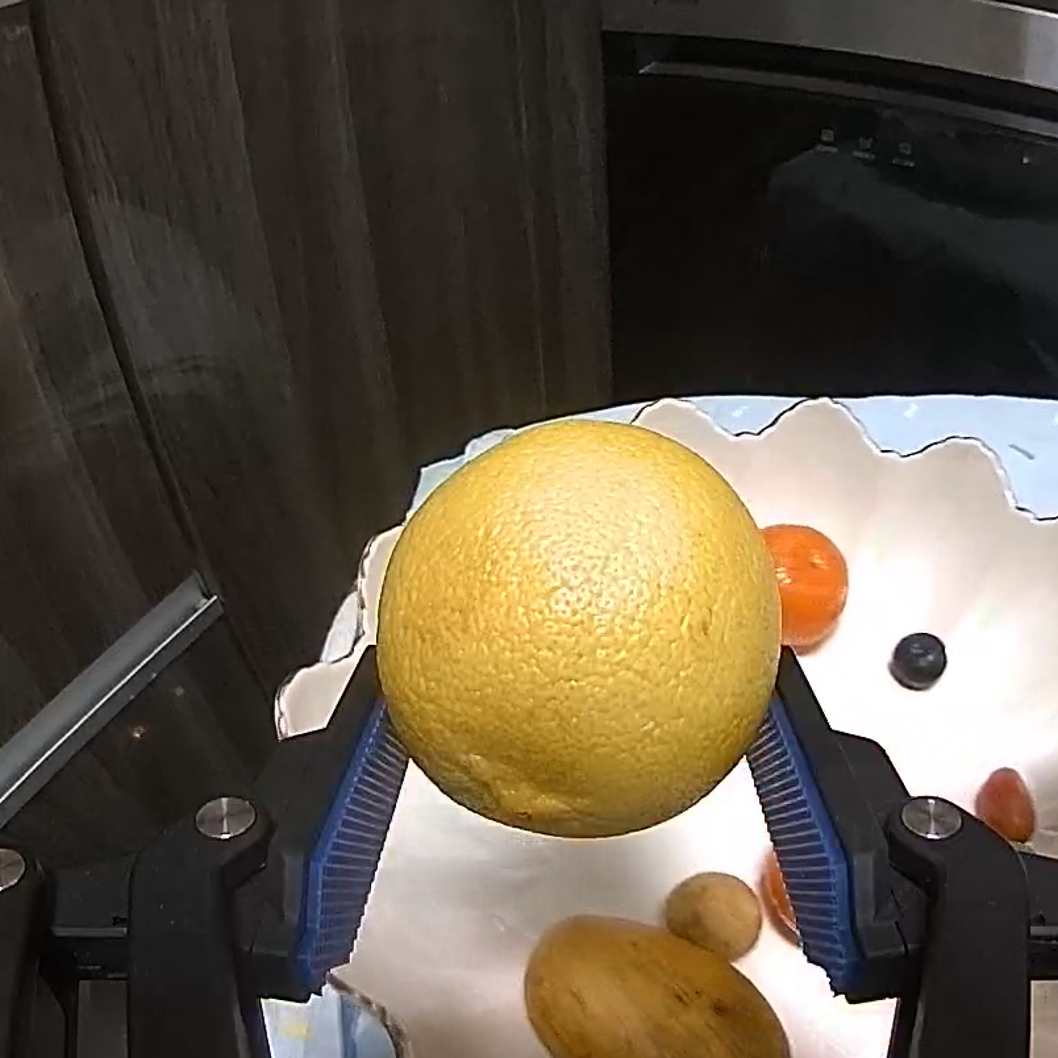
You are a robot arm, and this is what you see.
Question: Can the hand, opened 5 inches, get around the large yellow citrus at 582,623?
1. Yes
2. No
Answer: 1

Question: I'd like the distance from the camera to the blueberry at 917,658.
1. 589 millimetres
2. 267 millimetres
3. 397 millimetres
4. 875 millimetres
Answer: 2

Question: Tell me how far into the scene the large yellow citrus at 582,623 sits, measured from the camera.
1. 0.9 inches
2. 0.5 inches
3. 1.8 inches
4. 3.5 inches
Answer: 4

